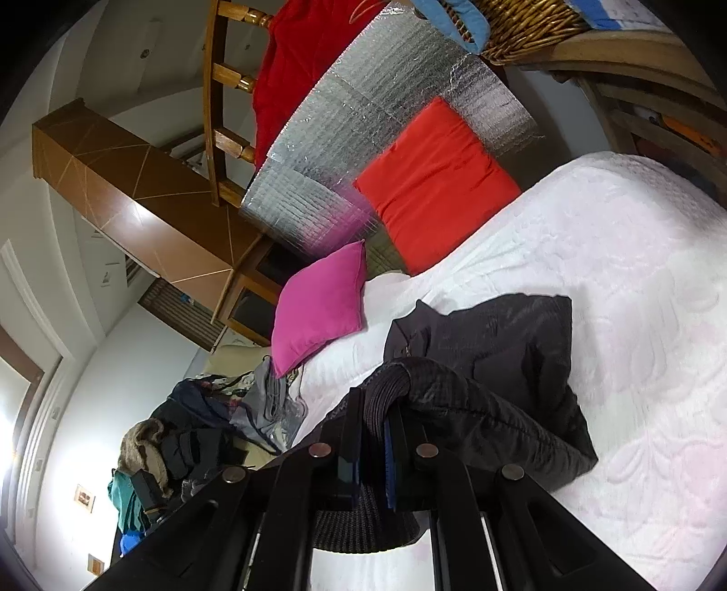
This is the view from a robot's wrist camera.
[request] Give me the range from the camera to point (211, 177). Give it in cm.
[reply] 91.2 centimetres.
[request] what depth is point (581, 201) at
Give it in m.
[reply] 0.352 metres.
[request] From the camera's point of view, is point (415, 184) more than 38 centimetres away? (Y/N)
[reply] Y.
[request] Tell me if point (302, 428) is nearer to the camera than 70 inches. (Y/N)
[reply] Y.
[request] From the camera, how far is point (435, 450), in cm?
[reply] 7.8 centimetres.
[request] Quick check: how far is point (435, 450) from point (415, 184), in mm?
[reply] 734 millimetres.
